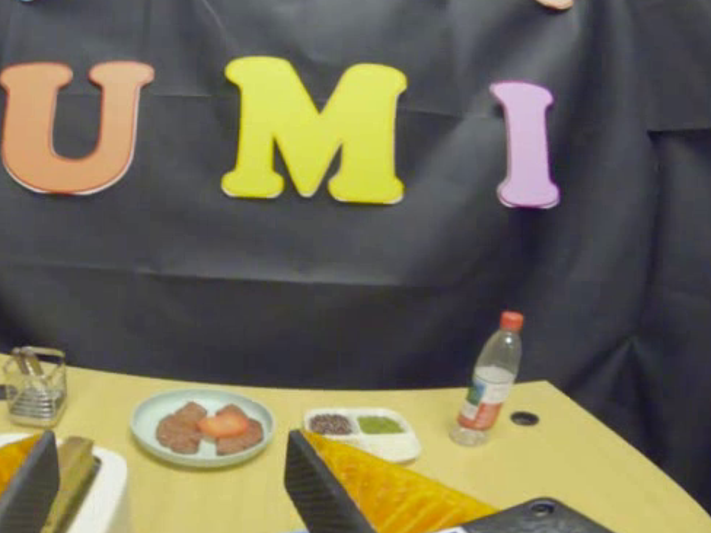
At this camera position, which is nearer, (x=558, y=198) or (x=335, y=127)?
(x=335, y=127)

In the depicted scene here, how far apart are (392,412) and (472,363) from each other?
1.240ft

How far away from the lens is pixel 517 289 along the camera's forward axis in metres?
1.048

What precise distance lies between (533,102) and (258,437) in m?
0.941

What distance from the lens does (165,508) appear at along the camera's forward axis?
41.9 cm

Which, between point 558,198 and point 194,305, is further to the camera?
point 558,198

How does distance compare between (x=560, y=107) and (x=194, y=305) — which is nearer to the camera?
(x=194, y=305)

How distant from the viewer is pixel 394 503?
4.15 inches

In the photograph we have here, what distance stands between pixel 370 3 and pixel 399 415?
89.4 centimetres

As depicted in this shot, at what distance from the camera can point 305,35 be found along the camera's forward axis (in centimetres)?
82.0

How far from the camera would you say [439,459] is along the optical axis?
62.0 centimetres

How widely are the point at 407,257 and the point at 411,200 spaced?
0.128 m

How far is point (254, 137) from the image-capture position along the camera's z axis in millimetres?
833

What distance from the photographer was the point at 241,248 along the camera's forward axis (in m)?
0.854

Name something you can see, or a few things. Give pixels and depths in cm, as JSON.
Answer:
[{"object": "bottle", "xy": [490, 379], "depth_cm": 64.3}, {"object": "dish", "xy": [203, 427], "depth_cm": 58.0}, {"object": "tray", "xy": [362, 430], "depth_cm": 66.6}]

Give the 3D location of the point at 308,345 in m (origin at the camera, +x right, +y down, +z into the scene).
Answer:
(-0.088, 0.179, 0.920)

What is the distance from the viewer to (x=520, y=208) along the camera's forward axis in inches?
39.47

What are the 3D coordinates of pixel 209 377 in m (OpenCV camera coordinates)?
(-0.276, 0.256, 0.873)
